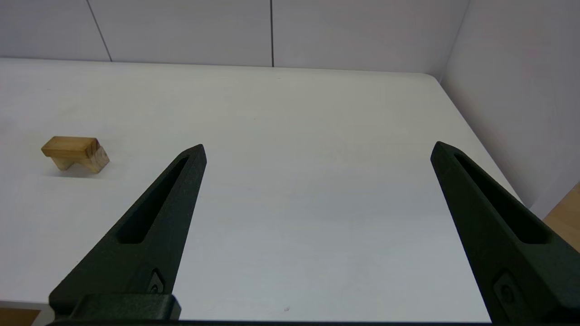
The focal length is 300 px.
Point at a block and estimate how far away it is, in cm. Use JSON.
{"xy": [69, 151], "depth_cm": 37.5}
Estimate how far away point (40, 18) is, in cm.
61.6
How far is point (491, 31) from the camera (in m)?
0.481
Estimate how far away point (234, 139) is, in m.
0.469
